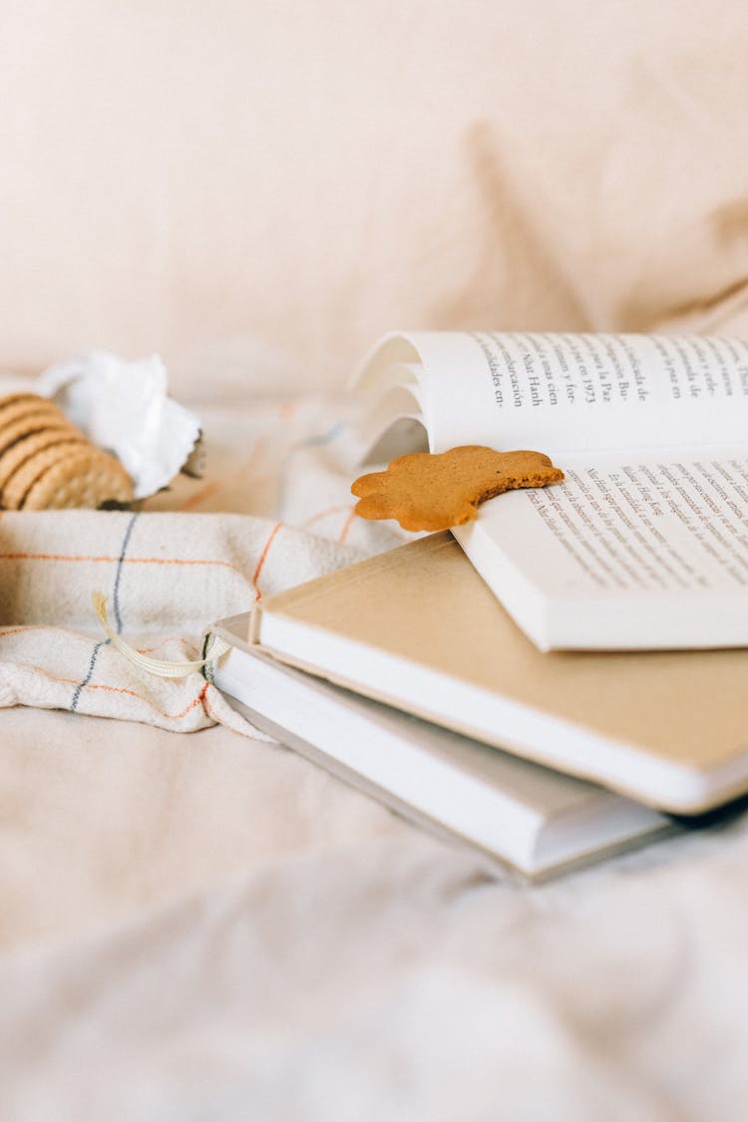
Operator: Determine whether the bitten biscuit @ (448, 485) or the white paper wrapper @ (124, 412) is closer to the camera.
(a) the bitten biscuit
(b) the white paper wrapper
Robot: (a) the bitten biscuit
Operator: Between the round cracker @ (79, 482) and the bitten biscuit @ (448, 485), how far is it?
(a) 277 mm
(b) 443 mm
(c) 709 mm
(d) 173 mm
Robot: (d) 173 mm
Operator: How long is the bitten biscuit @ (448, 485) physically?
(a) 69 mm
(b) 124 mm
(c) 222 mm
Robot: (a) 69 mm
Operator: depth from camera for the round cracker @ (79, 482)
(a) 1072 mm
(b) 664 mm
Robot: (b) 664 mm
